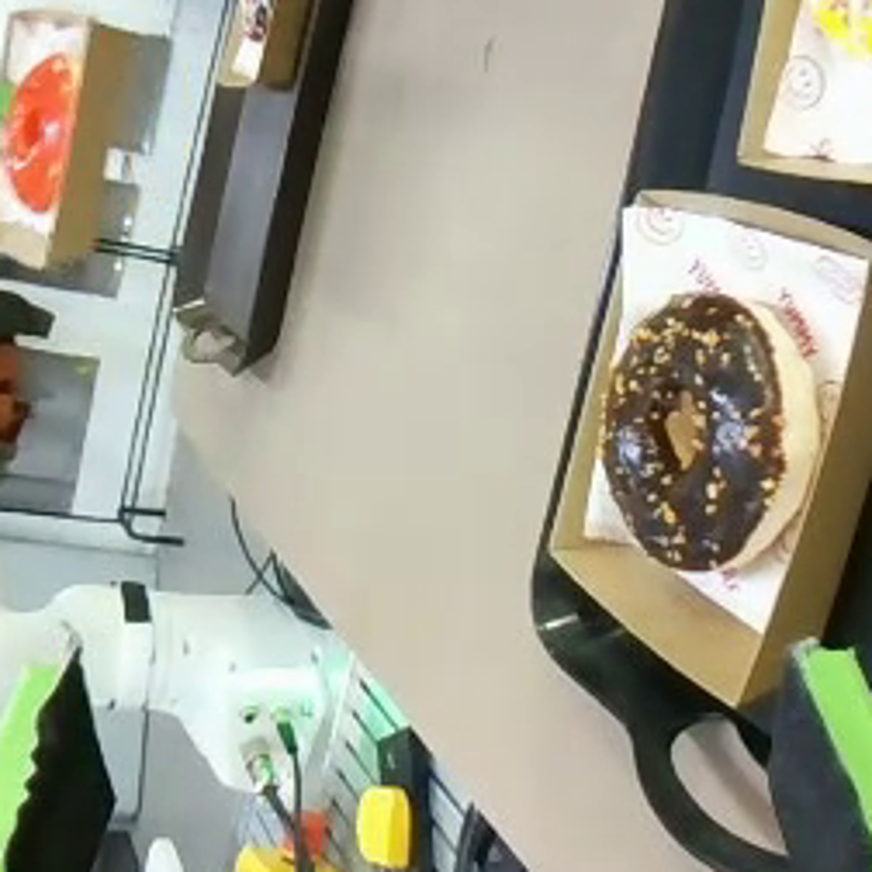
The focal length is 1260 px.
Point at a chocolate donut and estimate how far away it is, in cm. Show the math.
Pixel: (707, 444)
Endpoints: (709, 295), (709, 569)
Size in pixels = 569 - 295 = 274 px
Actual size ~ 8.9 cm
Depth = focal length * actual size / size in pixels = 1260 * 8.9 / 274 = 40.9 cm
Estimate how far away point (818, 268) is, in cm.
37.0
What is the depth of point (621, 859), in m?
0.459
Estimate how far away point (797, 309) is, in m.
0.375
